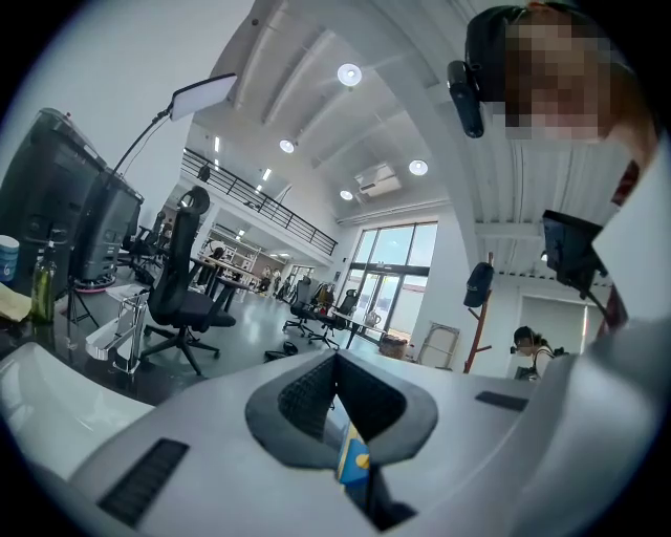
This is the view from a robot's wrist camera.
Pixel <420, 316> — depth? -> Approx. 12.2 feet
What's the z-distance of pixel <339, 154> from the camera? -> Approx. 16.0 feet
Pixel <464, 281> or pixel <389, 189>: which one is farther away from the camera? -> Pixel <389, 189>
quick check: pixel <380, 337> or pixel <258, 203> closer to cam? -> Pixel <380, 337>
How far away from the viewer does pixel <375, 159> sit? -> Approx. 15.1 feet
